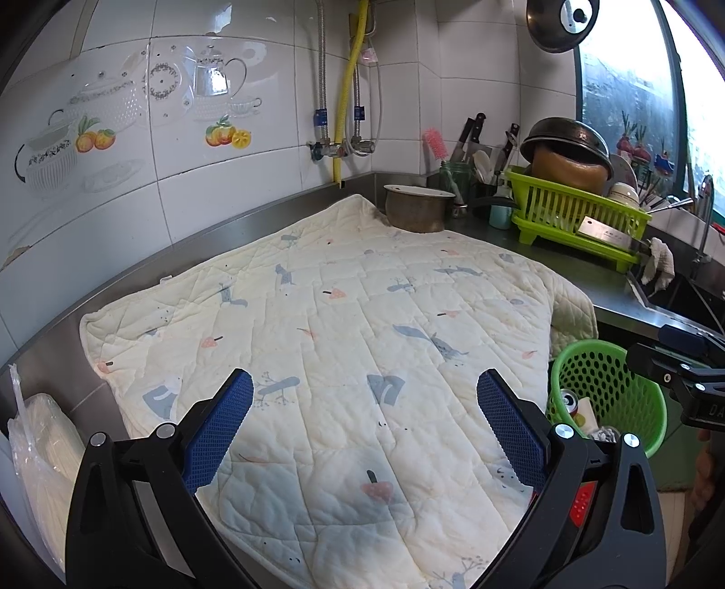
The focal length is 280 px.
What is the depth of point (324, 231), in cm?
63.5
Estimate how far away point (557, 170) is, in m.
0.495
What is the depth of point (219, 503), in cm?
15.8
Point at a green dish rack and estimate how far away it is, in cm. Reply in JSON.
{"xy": [552, 211], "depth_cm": 54.4}
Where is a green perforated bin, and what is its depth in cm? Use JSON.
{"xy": [592, 369], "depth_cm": 40.7}
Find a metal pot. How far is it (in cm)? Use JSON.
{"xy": [416, 209], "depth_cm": 63.3}
